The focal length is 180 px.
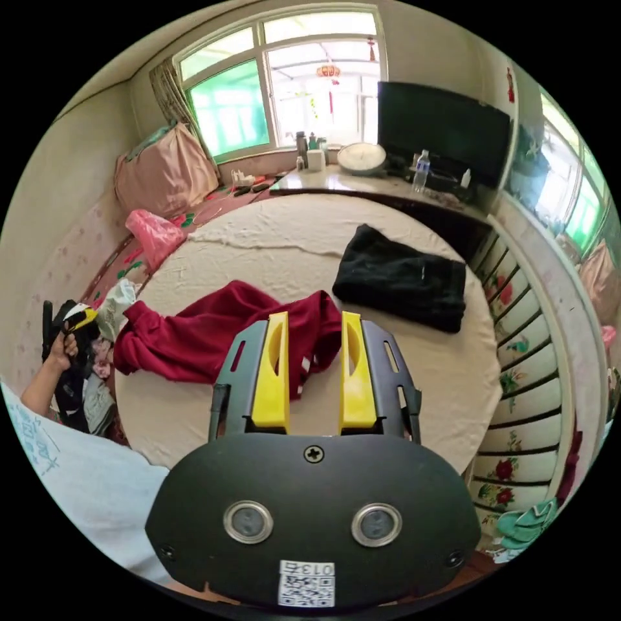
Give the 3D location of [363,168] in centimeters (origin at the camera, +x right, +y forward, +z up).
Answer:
(29.6, 80.8, 83.9)

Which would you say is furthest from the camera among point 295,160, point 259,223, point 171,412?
point 295,160

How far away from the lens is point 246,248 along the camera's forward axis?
22.06 inches

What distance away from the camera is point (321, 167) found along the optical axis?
937 mm

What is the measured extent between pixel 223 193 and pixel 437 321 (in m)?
1.681

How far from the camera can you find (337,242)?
1.747 feet

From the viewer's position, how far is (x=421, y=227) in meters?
0.574

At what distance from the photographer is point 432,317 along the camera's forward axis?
1.091ft

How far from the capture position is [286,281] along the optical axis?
459 millimetres

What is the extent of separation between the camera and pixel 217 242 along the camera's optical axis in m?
0.607

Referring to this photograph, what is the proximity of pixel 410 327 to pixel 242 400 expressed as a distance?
37.8 cm

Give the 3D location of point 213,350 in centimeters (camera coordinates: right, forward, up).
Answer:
(-21.0, 35.0, -7.3)

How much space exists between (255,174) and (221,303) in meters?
1.507

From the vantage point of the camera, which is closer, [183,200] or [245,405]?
[245,405]

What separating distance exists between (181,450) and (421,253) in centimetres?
72.9

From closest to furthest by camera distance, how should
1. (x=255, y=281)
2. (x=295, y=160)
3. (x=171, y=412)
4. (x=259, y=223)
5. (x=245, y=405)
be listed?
(x=245, y=405) → (x=171, y=412) → (x=255, y=281) → (x=259, y=223) → (x=295, y=160)

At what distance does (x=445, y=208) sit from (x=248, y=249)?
34.85 inches

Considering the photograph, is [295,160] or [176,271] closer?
[176,271]

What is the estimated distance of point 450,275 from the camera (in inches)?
14.26

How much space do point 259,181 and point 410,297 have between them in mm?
1418

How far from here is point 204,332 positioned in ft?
1.187

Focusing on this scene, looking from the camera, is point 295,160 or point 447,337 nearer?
point 447,337

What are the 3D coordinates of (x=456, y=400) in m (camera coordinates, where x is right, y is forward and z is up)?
(0.279, 0.260, -0.162)
